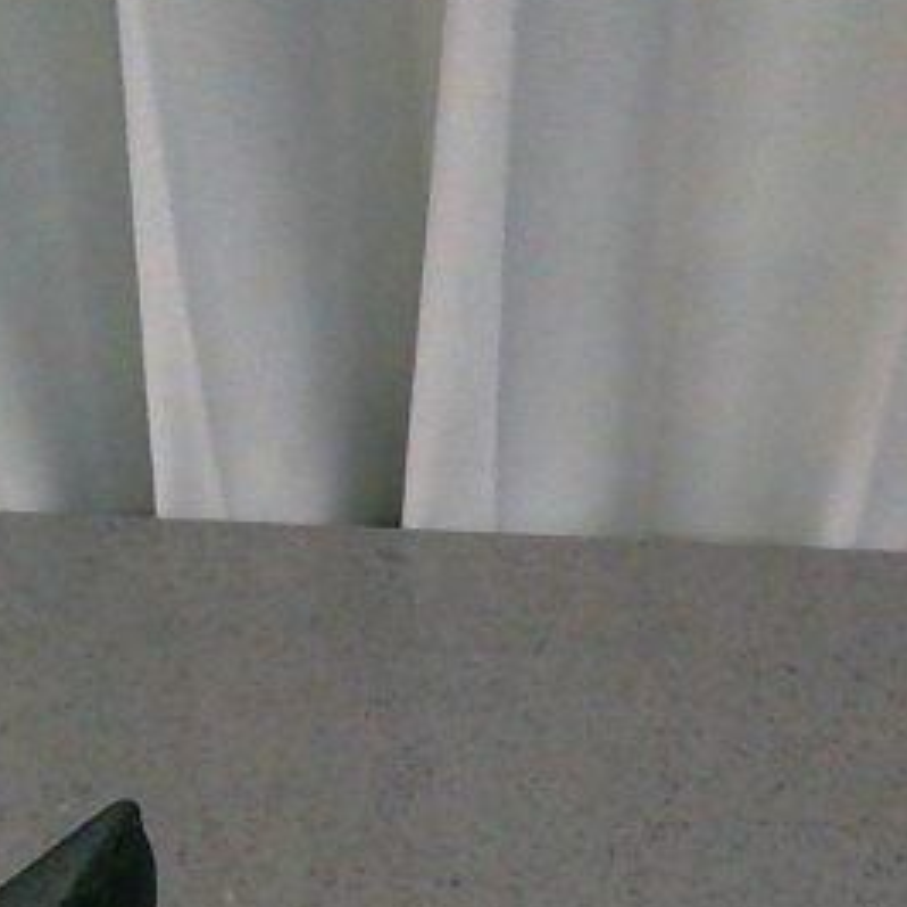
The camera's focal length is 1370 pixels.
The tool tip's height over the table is 26.8 cm.
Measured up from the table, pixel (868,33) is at 24.3 cm.
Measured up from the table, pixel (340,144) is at 18.8 cm.
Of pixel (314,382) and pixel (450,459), pixel (314,382) is higher.
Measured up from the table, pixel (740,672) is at 0.0 cm.
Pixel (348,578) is 0.0 cm above the table.
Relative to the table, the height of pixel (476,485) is 2.7 cm.
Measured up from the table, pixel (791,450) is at 4.2 cm.
